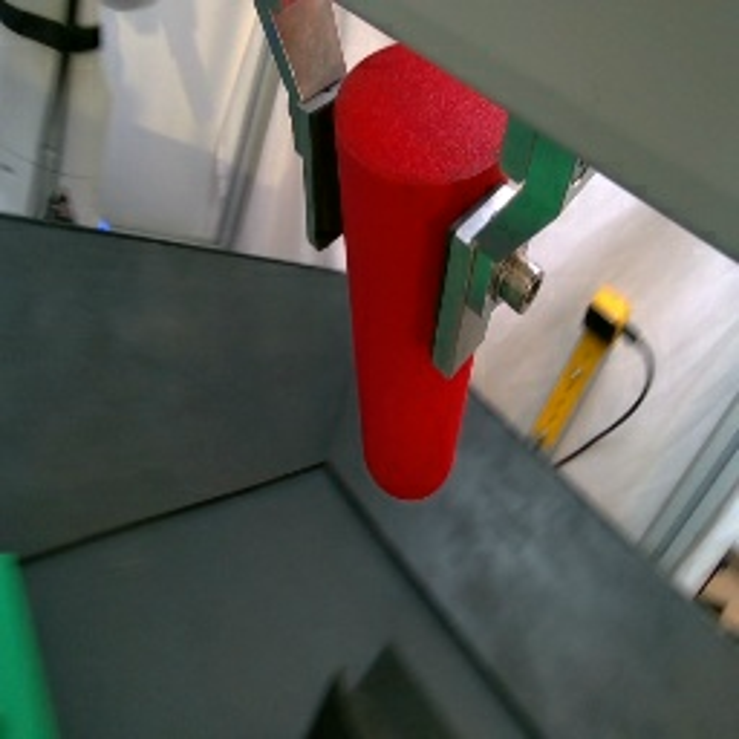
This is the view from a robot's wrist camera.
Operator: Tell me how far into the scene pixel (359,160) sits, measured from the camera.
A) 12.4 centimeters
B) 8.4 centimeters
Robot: A
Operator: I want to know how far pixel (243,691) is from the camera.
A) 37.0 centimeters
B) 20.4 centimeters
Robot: A
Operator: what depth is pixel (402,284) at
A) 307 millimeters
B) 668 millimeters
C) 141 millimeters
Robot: C
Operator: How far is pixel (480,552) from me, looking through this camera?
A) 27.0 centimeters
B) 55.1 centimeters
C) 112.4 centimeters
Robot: B
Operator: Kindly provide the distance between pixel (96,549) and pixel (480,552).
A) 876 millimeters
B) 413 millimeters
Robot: B
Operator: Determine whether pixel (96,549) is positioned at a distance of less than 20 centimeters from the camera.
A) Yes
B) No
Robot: B
